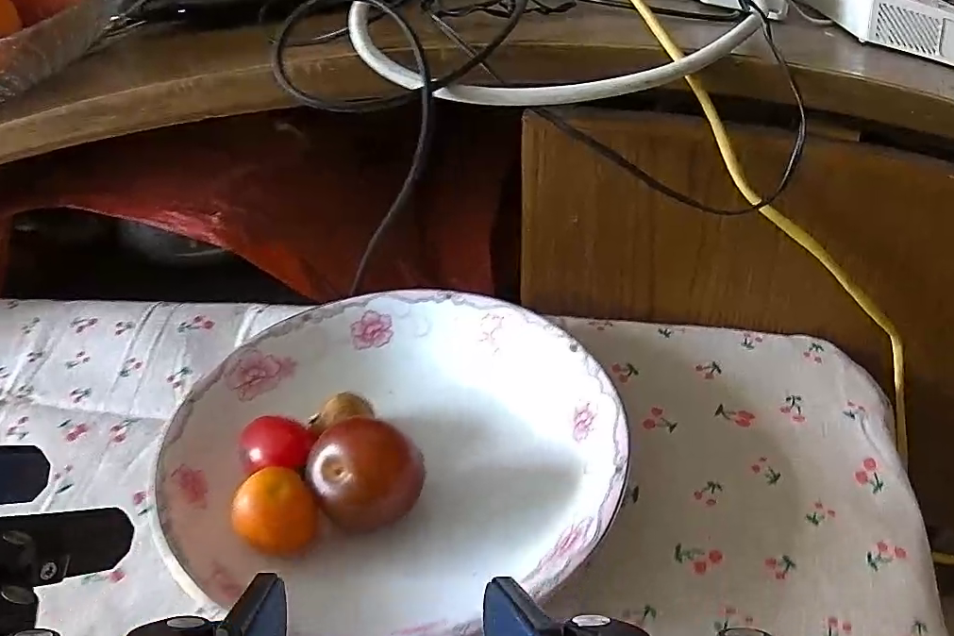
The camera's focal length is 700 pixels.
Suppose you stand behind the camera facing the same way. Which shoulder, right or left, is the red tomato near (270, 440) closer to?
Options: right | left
left
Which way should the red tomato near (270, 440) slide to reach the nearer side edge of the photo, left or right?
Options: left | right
left
